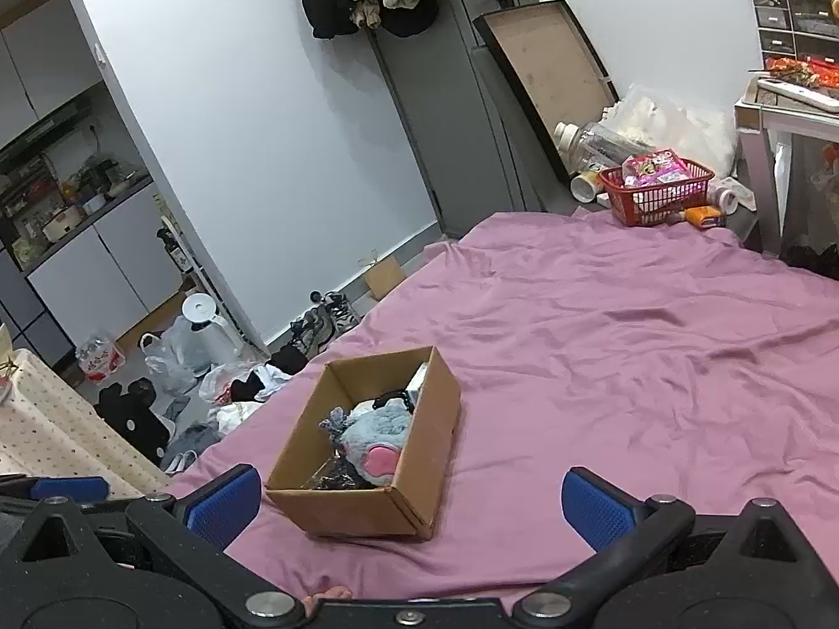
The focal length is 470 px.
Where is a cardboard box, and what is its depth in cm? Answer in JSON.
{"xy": [404, 507], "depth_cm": 39.8}
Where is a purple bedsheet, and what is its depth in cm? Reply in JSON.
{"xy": [664, 359], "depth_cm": 46.3}
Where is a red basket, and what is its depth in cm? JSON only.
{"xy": [635, 206], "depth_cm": 70.6}
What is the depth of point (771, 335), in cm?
40.9
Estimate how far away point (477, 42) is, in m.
1.18
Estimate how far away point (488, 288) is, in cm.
71.3
